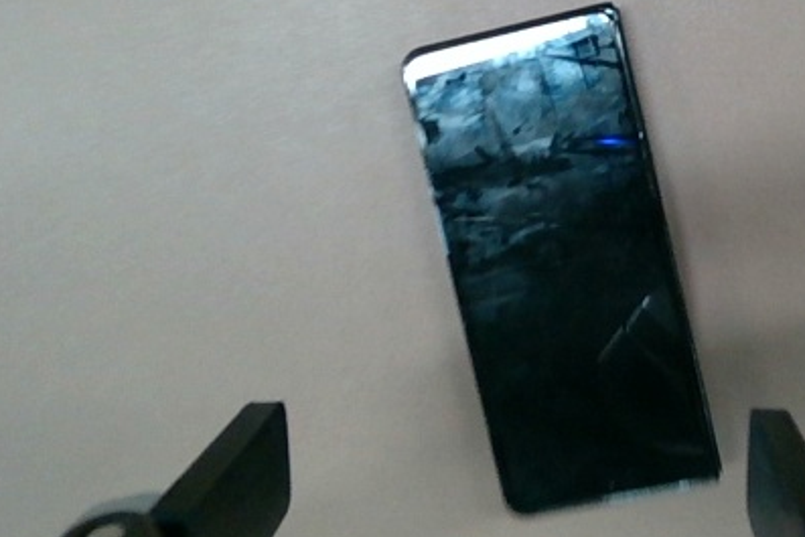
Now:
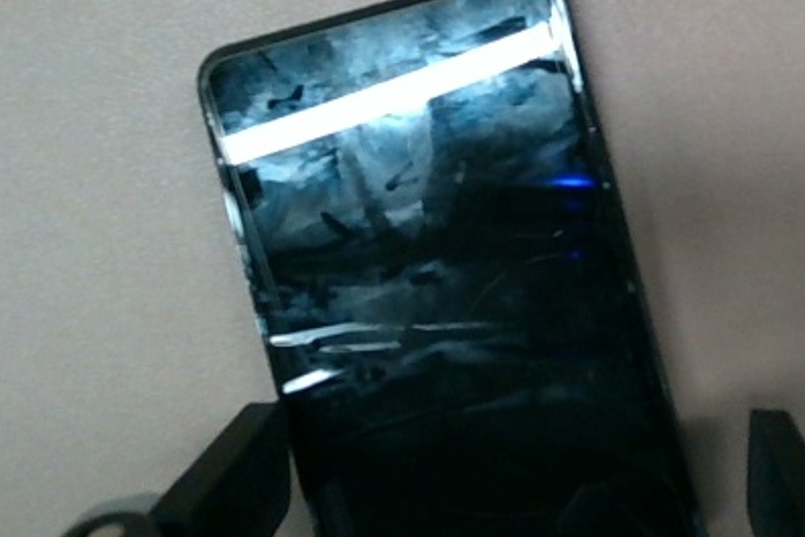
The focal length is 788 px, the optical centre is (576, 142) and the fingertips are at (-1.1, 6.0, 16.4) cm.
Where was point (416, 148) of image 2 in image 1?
[531, 110]
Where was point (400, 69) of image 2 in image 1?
[523, 64]
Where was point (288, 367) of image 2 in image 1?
[454, 236]
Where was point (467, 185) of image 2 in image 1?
[560, 134]
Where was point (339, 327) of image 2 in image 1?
[485, 215]
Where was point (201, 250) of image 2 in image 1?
[399, 169]
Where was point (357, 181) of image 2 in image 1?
[496, 128]
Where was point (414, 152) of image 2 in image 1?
[530, 113]
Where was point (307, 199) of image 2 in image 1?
[466, 138]
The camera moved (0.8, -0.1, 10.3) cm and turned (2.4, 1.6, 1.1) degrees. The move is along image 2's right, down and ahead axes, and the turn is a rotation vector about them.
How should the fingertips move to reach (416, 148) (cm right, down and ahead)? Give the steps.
In image 1: (531, 110)
Lens distortion: small
With the camera's turn undone = (531, 110) rotated by (-2.4, -1.6, -1.1) degrees = (509, 144)
Disparity in x = 509 - 416 = 93 px
Pixels from centre = 509 - 576 = -67 px
Depth = (focal length · move right - pixels from centre · move ahead) / disparity = (788 · 0.8 - (-67) · 10.3) / 93 = (630.4 - (-690.1)) / 93 = 1320.5 / 93 = 14.2 cm
Right of the camera = (x - centre x) · depth / focal length = (416 - 576) · 14.2 / 788 = -2.9 cm
Down from the camera = (y - centre y) · depth / focal length = (148 - 142) · 14.2 / 788 = 0.1 cm
From the fingertips = (right, down, depth) - fingertips = (-2.9, 0.1, 14.2) - (-1.1, 6.0, 16.4) = (-1.8, -5.9, -2.2) cm
Between the fingers? no
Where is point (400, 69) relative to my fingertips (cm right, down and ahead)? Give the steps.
In image 1: (523, 64)
Lens distortion: small
With the camera's turn undone = (523, 64) rotated by (-2.4, -1.6, -1.1) degrees = (500, 98)
Disparity in x = 500 - 400 = 100 px
Pixels from centre = 500 - 576 = -76 px
Depth = (focal length · move right - pixels from centre · move ahead) / disparity = (788 · 0.8 - (-76) · 10.3) / 100 = (630.4 - (-782.8)) / 100 = 1413.2 / 100 = 14.1 cm
Right of the camera = (x - centre x) · depth / focal length = (400 - 576) · 14.1 / 788 = -3.1 cm
Down from the camera = (y - centre y) · depth / focal length = (69 - 142) · 14.1 / 788 = -1.3 cm
From the fingertips = (right, down, depth) - fingertips = (-3.1, -1.3, 14.1) - (-1.1, 6.0, 16.4) = (-2.0, -7.3, -2.3) cm
Between the fingers? no
